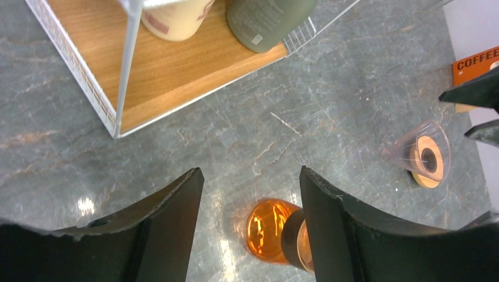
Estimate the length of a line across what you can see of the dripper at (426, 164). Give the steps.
True span ≈ 12.9 cm
Edges: (406, 133), (439, 183)
Span in the image = √((439 - 406)² + (183 - 133)²) = 60 px
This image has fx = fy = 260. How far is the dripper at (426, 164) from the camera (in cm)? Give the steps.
Distance = focal length · true span / span in the image = 260 · 12.9 / 60 = 55.9 cm
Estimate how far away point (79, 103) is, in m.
0.279
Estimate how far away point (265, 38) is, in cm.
35.6
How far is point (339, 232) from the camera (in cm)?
8.2
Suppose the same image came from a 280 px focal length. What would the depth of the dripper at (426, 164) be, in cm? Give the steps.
Distance = focal length · true span / span in the image = 280 · 12.9 / 60 = 60.2 cm
